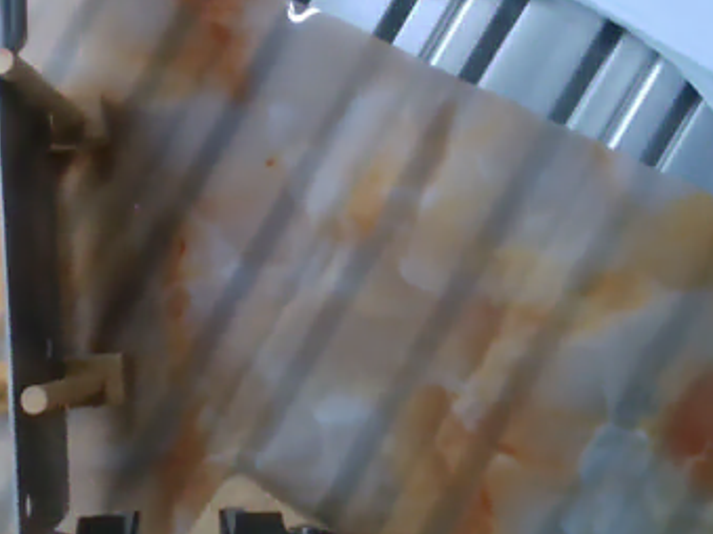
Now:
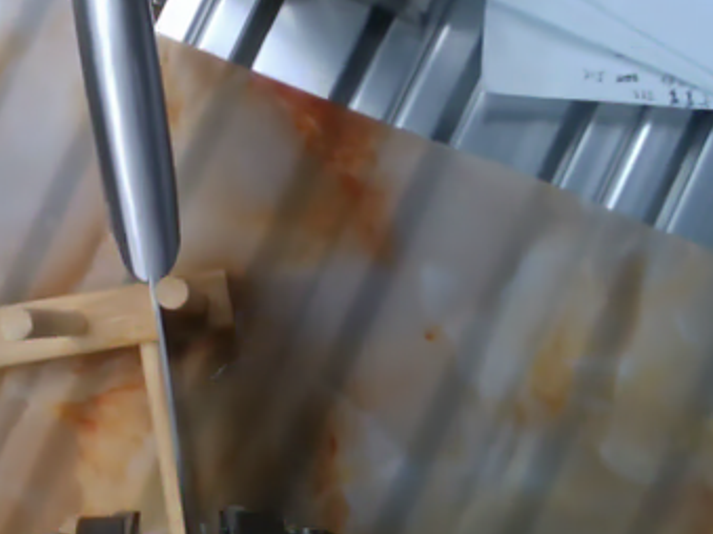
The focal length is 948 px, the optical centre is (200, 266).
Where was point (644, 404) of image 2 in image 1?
[443, 230]
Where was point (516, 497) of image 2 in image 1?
[328, 300]
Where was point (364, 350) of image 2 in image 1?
[215, 170]
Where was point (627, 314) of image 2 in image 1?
[437, 153]
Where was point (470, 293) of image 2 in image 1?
[307, 128]
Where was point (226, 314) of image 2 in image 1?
[99, 127]
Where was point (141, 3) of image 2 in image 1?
out of view
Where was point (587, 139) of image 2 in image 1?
[420, 5]
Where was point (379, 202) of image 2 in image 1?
[239, 48]
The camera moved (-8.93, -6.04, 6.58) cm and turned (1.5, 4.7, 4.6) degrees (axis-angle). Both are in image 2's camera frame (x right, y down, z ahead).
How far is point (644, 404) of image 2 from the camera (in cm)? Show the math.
Same point in image 1: (443, 230)
Lens distortion: small
Without the rotation = (443, 230) rotated by (-1.5, -4.7, -4.6) degrees = (359, 239)
Shift in x = 359 − 644 = -285 px
Pixels from centre = 359 − 200 = 159 px
Depth = (focal length × move right − pixels from centre × move ahead) / shift = (948 × (-8.93) − 159 × 6.58) / (-285) = (-8465.64 − 1046.22) / (-285) = -9511.86 / (-285) = 33.4 cm
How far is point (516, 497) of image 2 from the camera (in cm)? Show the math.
Same point in image 1: (328, 300)
Lens distortion: small
Without the rotation = (328, 300) rotated by (-1.5, -4.7, -4.6) degrees = (253, 317)
Shift in x = 253 − 516 = -263 px
Pixels from centre = 253 − 200 = 53 px
Depth = (focal length × move right − pixels from centre × move ahead) / shift = (948 × (-8.93) − 53 × 6.58) / (-263) = (-8465.64 − 348.74) / (-263) = -8814.38 / (-263) = 33.5 cm
